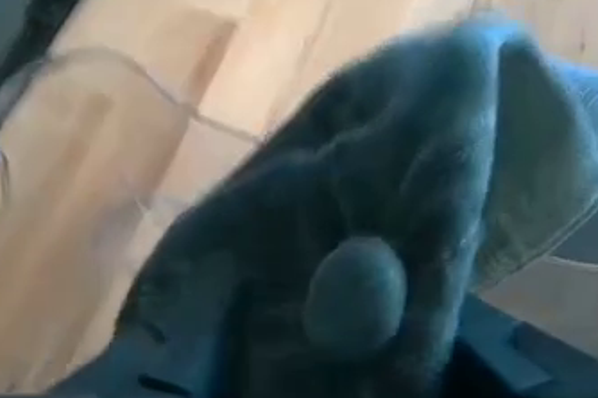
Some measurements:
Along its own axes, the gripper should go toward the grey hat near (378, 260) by 0.6 cm right and 1.6 cm up.
